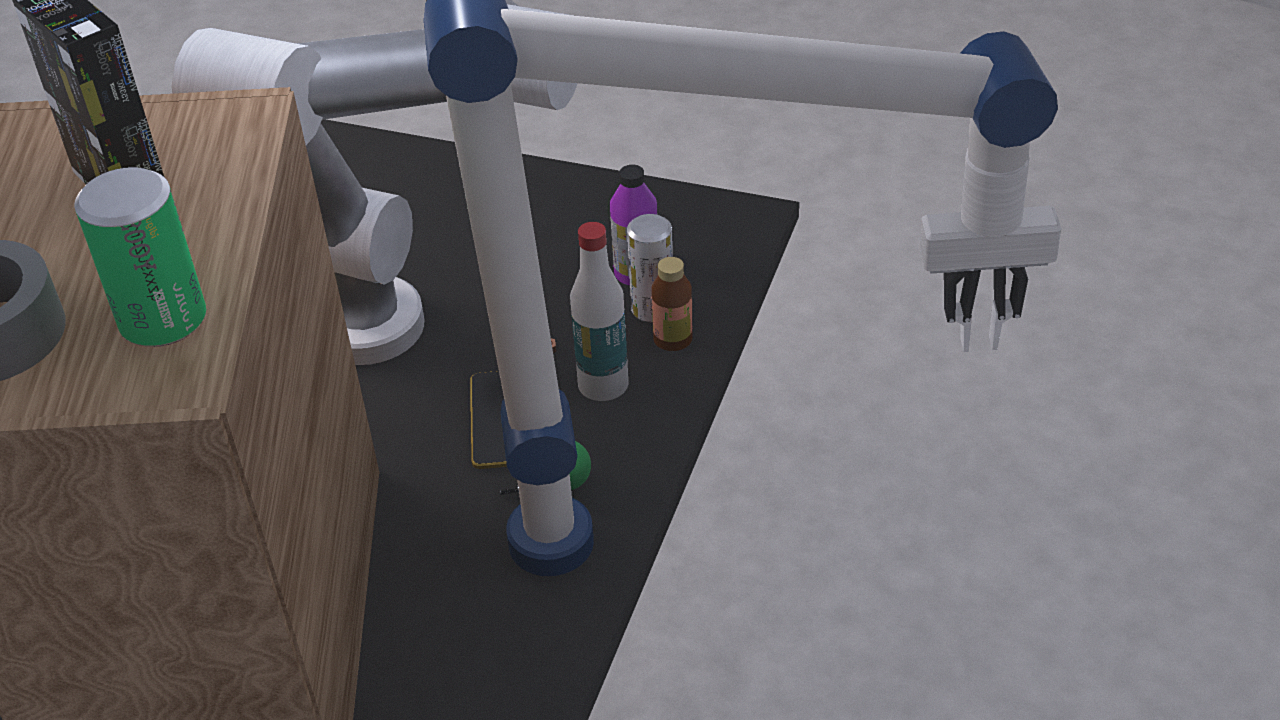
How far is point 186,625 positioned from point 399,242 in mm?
670

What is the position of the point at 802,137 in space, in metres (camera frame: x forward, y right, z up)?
(3.493, 0.365, 0.500)

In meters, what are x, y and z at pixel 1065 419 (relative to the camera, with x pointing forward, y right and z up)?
(2.831, 0.774, -0.108)

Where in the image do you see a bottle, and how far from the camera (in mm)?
(671, 306), 1827 mm

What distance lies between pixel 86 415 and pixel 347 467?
0.467 metres

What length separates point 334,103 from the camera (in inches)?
62.26

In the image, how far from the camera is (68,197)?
1.297 meters

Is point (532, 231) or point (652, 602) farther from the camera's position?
point (652, 602)

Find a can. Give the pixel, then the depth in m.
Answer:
(646,259), 1.841 m

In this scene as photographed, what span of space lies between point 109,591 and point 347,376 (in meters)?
0.414

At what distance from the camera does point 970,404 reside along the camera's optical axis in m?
2.868

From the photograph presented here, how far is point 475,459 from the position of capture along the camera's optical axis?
1.748m

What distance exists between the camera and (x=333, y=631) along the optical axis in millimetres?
1444

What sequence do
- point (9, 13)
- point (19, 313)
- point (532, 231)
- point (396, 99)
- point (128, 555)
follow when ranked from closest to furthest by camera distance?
point (19, 313) < point (128, 555) < point (532, 231) < point (396, 99) < point (9, 13)

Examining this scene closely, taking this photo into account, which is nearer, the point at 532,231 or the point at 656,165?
the point at 532,231

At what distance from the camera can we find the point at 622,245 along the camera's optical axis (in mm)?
1926

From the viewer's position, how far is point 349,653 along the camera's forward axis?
1515 mm

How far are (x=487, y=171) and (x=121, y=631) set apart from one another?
0.479m

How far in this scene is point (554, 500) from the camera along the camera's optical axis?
5.180 ft
